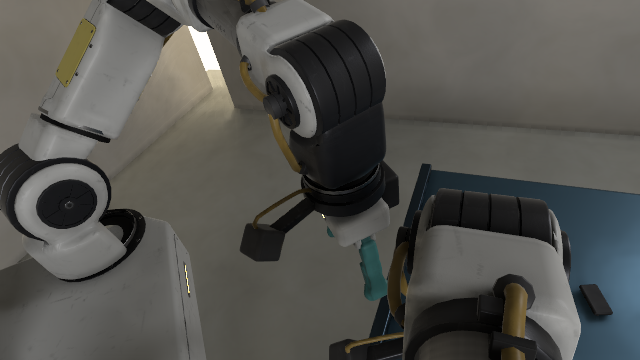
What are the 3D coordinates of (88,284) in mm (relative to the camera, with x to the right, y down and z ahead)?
(-293, 132, 462)

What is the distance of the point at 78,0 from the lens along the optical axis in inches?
90.79

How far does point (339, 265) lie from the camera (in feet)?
5.82

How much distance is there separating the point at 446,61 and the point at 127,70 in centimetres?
212.1

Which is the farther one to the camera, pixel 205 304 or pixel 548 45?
pixel 548 45

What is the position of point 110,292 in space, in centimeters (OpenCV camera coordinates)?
(-25.6, 13.7, 44.6)

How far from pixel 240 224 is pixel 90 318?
1689 millimetres

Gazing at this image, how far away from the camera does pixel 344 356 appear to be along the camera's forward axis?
0.817ft

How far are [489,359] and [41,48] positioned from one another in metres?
2.78

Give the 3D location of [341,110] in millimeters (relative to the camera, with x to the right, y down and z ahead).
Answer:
(13, -42, 223)

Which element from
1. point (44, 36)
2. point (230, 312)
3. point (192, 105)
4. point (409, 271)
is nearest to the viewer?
point (409, 271)

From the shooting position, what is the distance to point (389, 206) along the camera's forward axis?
1.064ft

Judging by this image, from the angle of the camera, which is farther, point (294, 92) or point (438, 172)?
point (438, 172)

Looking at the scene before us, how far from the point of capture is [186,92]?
3230mm

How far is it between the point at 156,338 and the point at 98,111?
26.3 cm

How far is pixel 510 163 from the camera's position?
82.15 inches

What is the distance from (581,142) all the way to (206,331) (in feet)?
7.42

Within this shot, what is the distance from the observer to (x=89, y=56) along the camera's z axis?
392 millimetres

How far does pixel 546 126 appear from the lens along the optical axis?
2.24 metres

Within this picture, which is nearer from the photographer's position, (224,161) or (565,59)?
(565,59)

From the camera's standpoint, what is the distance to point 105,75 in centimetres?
40.7

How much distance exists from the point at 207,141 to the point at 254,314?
5.244 ft

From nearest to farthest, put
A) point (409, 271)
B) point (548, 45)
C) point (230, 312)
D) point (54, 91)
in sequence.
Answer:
1. point (409, 271)
2. point (54, 91)
3. point (230, 312)
4. point (548, 45)
